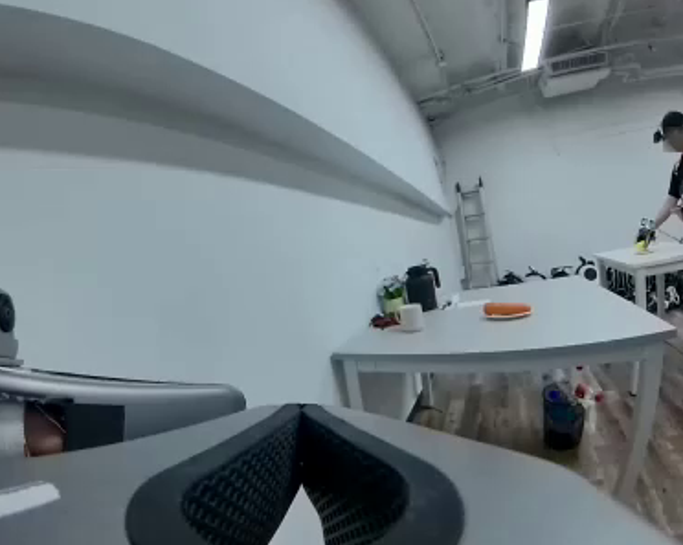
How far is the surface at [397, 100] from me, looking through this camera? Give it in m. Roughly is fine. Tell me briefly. From where the picture was taken, the surface at [397, 100] is about 2.1 meters away.
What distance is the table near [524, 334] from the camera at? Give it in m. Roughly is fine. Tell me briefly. The estimated depth of the table near [524, 334] from the camera is 0.7 meters.
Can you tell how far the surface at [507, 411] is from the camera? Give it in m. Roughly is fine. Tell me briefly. The surface at [507, 411] has a depth from the camera of 1.4 meters.
